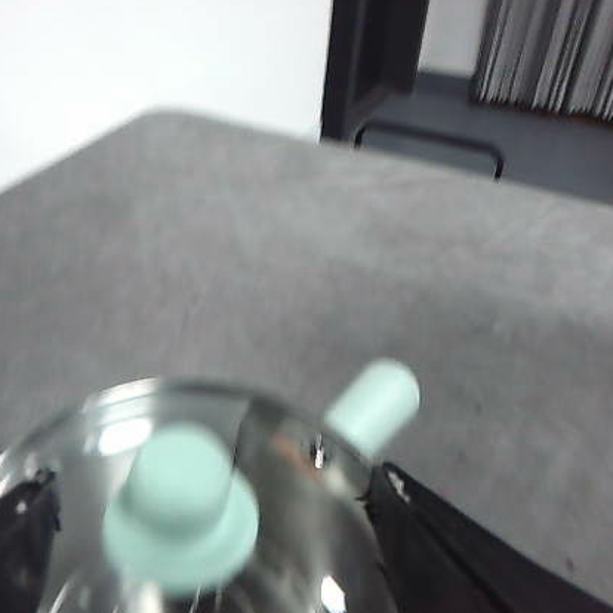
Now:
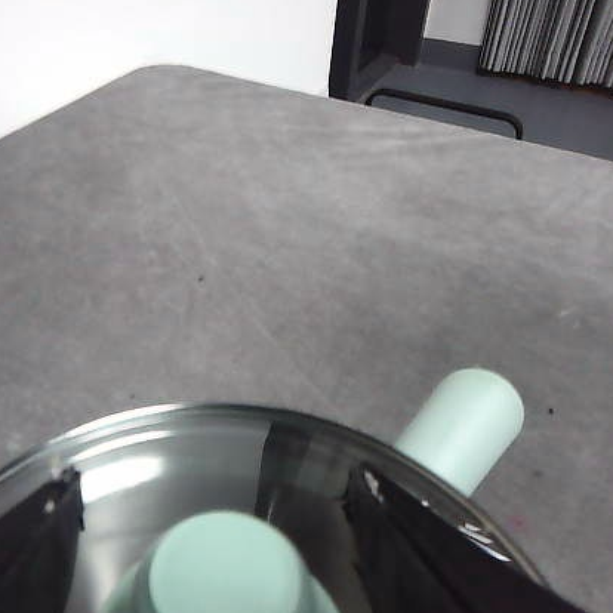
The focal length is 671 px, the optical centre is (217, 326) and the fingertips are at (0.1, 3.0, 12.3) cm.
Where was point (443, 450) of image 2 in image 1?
[356, 418]
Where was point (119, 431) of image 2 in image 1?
[110, 410]
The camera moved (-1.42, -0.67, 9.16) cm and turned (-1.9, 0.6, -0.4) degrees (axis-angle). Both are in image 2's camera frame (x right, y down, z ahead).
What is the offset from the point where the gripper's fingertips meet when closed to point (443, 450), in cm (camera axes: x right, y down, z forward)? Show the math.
Same point in image 1: (356, 418)
Lens distortion: small
Without the rotation = (356, 418) rotated by (1.9, -0.6, 0.4) degrees = (348, 396)
Shift in x = 348 − 443 = -95 px
Pixels from centre = 348 − 217 = 131 px
Depth = (focal length × move right − pixels from centre × move ahead) ÷ shift = (671 × (-1.42) − 131 × 9.16) ÷ (-95) = (-952.82 − 1199.96) ÷ (-95) = -2152.78 ÷ (-95) = 22.7 cm
Right of the camera = (x − centre x) × depth ÷ focal length = (443 − 217) × 22.7 ÷ 671 = 7.6 cm
Down from the camera = (y − centre y) × depth ÷ focal length = (450 − 326) × 22.7 ÷ 671 = 4.2 cm
Offset = (right, down, depth) − fingertips = (7.6, 4.2, 22.7) − (0.1, 3.0, 12.3) = (7.5, 1.2, 10.4) cm
Between the fingers? no
